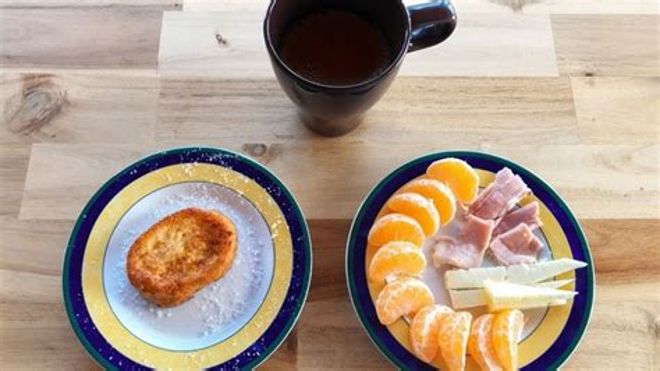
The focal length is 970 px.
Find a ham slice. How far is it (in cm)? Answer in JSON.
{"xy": [499, 195], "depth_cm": 81.3}
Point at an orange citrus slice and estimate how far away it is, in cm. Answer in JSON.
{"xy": [401, 299], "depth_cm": 76.3}
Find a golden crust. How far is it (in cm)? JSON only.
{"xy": [181, 255], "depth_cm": 79.2}
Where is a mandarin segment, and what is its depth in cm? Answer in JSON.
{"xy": [396, 261], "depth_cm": 77.1}
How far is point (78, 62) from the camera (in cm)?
91.5
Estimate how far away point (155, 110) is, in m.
0.889
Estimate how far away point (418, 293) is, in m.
0.765
